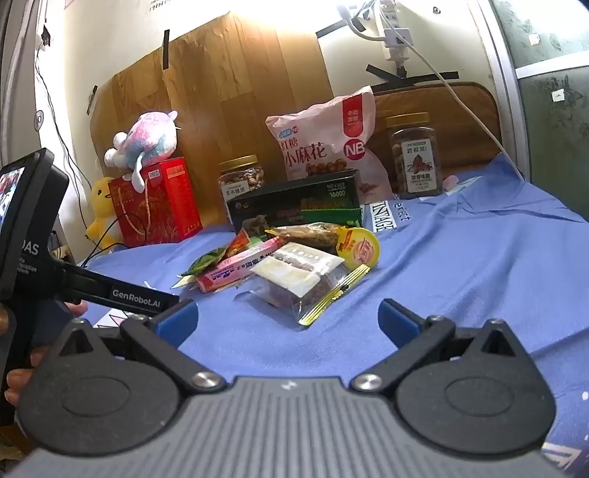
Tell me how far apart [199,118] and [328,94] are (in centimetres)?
32.2

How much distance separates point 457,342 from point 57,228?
1041mm

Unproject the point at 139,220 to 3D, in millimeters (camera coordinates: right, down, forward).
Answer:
(-359, -37, 599)

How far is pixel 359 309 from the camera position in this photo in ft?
0.708

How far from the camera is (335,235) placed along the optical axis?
0.292 metres

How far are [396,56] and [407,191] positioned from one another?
292 millimetres

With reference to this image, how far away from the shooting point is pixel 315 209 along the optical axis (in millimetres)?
380

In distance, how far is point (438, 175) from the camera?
44.8cm

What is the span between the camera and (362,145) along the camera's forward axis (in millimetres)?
484

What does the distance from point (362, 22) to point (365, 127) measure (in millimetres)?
273

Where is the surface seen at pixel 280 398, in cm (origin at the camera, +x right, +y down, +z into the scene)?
(-0.1, 3.5, 5.1)

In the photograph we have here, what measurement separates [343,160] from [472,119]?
329mm

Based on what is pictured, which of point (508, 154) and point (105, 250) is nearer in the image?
point (508, 154)

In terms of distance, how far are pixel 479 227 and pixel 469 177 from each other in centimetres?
25.9

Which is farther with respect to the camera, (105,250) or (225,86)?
(105,250)

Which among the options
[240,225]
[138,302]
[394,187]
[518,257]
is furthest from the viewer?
[394,187]

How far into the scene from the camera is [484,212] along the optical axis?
12.39 inches

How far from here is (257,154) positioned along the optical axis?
0.626 meters

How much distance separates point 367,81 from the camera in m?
0.515

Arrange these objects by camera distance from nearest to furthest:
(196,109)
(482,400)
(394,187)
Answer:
(482,400)
(394,187)
(196,109)

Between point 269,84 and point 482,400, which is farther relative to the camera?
point 269,84

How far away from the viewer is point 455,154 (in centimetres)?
50.5

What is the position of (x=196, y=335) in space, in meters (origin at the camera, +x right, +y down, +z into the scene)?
(-0.086, 0.095, 0.238)
